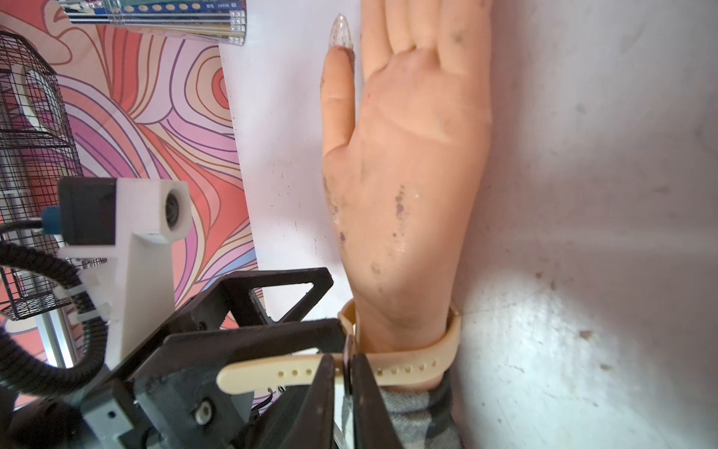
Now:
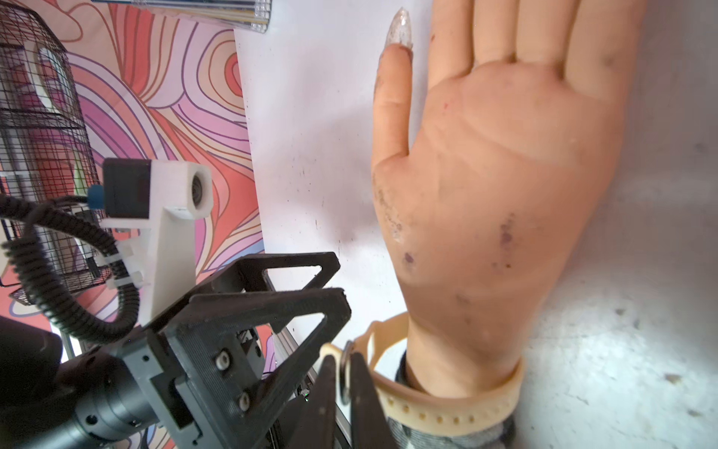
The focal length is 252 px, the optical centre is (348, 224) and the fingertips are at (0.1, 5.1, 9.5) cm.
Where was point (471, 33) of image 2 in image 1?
[386, 28]
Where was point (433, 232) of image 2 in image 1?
[357, 211]
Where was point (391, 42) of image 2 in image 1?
[334, 45]
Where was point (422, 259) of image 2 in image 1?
[350, 236]
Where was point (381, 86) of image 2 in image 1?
[323, 84]
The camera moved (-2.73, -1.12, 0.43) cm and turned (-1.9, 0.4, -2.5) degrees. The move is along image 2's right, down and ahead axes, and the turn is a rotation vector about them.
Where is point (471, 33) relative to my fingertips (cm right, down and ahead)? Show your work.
In image 1: (386, 28)
Lens distortion: small
With the camera's turn undone = (386, 28) rotated by (1.9, -0.4, 2.5) degrees = (394, 16)
Shift in x = 394 − 471 = -77 px
Pixels from centre = 394 − 348 = 46 px
Depth = (focal length × move right − pixels from centre × move ahead) ÷ shift = (252 × (-2.73) − 46 × 0.43) ÷ (-77) = (-687.96 − 19.78) ÷ (-77) = -707.74 ÷ (-77) = 9.2 cm
Right of the camera ≈ 4.5 cm
Down from the camera ≈ -6.5 cm
From the fingertips = (right, down, depth) − fingertips = (4.5, -6.5, 9.2) − (0.1, 5.1, 9.5) = (4.4, -11.6, -0.3) cm
Between the fingers? no
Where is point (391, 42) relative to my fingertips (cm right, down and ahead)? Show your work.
In image 1: (334, 45)
Lens distortion: small
With the camera's turn undone = (334, 45) rotated by (1.9, -0.4, 2.5) degrees = (340, 32)
Shift in x = 340 − 391 = -51 px
Pixels from centre = 340 − 348 = -8 px
Depth = (focal length × move right − pixels from centre × move ahead) ÷ shift = (252 × (-2.73) − (-8) × 0.43) ÷ (-51) = (-687.96 − (-3.44)) ÷ (-51) = -684.52 ÷ (-51) = 13.4 cm
Right of the camera ≈ 2.3 cm
Down from the camera ≈ -9.0 cm
From the fingertips = (right, down, depth) − fingertips = (2.3, -9.0, 13.4) − (0.1, 5.1, 9.5) = (2.2, -14.1, 3.9) cm
Between the fingers? no
